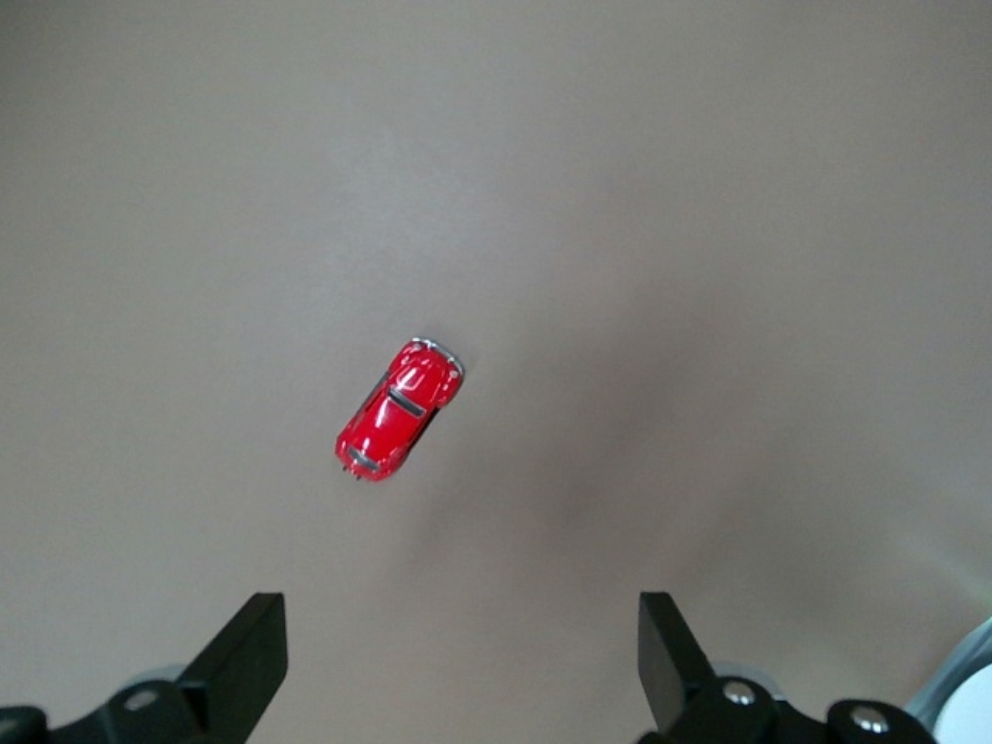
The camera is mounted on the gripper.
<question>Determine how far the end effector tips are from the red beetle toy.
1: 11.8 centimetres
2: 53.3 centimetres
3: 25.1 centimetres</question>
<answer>3</answer>
